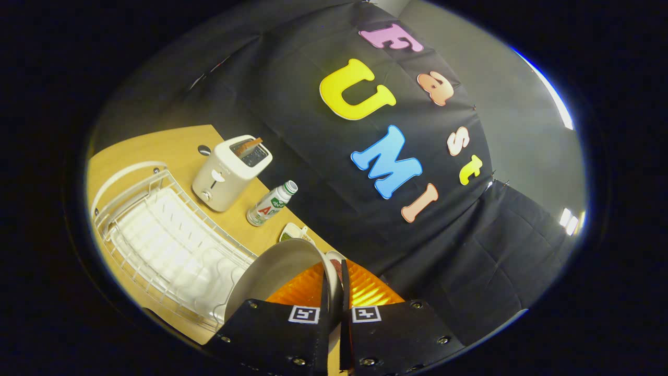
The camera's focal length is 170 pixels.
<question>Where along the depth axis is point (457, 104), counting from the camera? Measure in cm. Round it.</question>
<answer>71 cm.</answer>
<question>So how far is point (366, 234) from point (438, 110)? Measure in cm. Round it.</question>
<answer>95 cm.</answer>
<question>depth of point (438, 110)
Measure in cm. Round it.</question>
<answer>72 cm.</answer>
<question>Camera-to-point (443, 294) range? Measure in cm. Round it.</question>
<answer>69 cm.</answer>
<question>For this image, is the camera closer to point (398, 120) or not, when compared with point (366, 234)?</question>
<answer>Yes.</answer>
